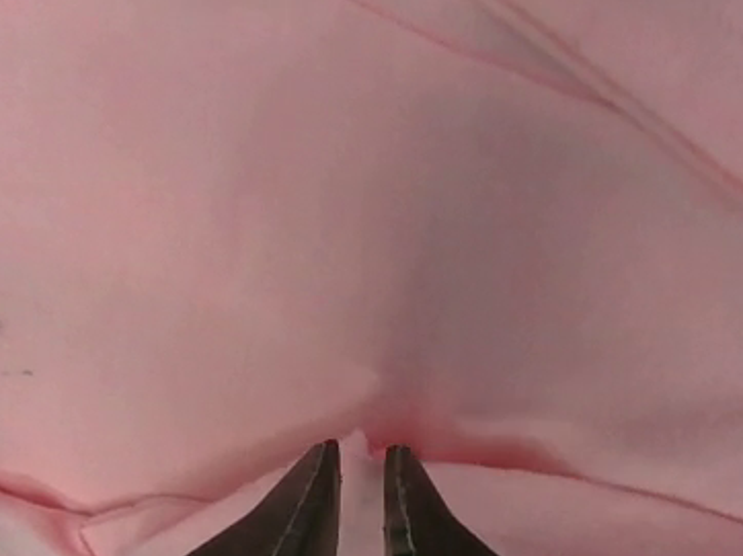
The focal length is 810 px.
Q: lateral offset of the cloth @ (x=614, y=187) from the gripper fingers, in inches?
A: right 1.7
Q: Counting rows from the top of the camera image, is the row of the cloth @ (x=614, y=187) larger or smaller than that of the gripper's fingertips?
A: smaller
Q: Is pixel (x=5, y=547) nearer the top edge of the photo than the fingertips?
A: no
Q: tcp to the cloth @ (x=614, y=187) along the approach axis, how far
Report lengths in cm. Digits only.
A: 3.0
